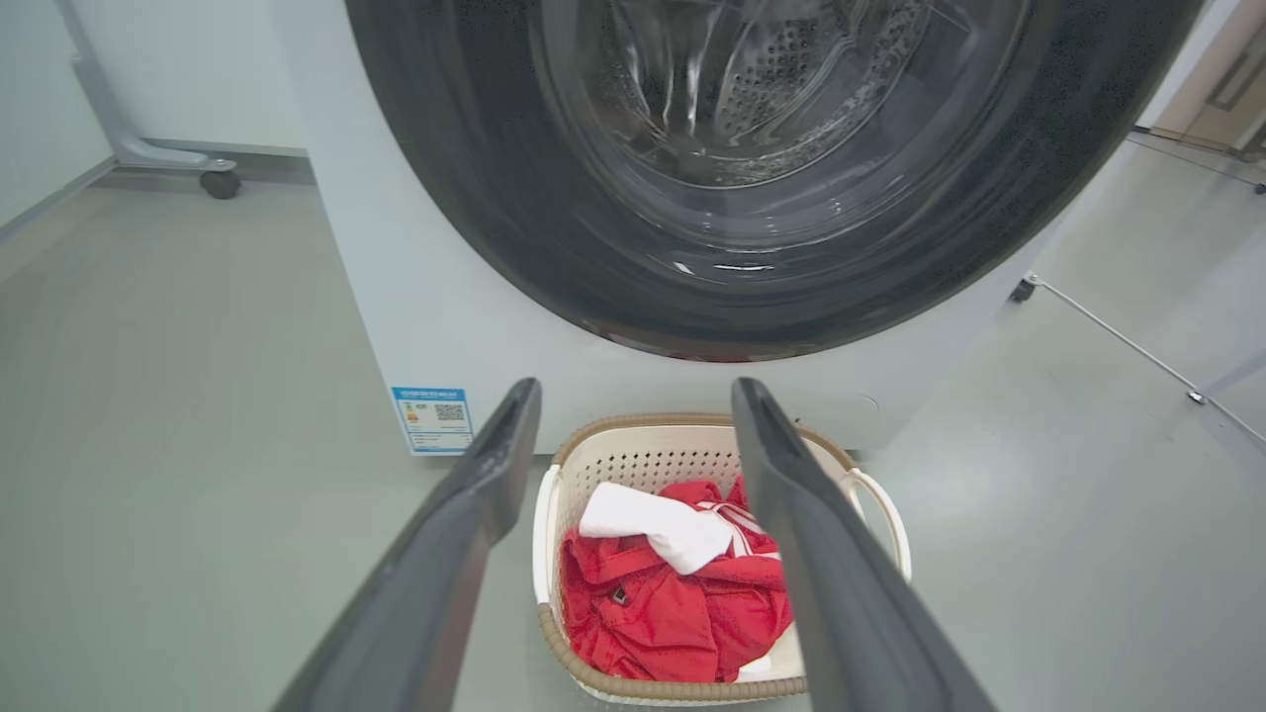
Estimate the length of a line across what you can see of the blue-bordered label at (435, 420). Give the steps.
Physical span ≈ 7.8 cm
Edges: (402, 420), (471, 420)
Span in the image = 471 − 402 = 69 px
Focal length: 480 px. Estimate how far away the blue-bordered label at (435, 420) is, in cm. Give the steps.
Distance = focal length × physical span / span in the image = 480 × 7.8 / 69 = 54.3 cm
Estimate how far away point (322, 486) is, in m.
0.562
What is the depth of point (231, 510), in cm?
52.4
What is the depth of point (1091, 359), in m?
1.018
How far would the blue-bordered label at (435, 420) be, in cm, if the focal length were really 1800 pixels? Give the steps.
Distance = focal length × physical span / span in the image = 1800 × 7.8 / 69 = 203.5 cm
